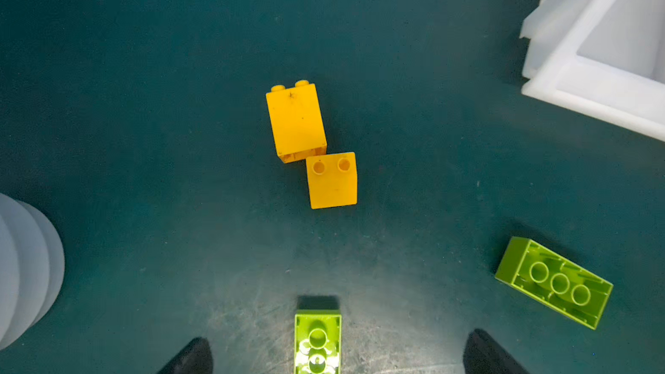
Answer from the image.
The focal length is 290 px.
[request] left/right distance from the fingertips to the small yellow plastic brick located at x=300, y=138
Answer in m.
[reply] 0.018 metres left
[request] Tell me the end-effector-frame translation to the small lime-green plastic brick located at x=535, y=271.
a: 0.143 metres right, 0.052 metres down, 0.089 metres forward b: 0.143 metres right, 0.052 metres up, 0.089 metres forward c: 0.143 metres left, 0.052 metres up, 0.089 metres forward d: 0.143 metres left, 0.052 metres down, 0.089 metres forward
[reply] a: 0.143 metres right, 0.052 metres down, 0.089 metres forward
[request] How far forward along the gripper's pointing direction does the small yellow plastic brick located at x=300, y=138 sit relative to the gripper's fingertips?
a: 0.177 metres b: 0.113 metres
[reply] b: 0.113 metres
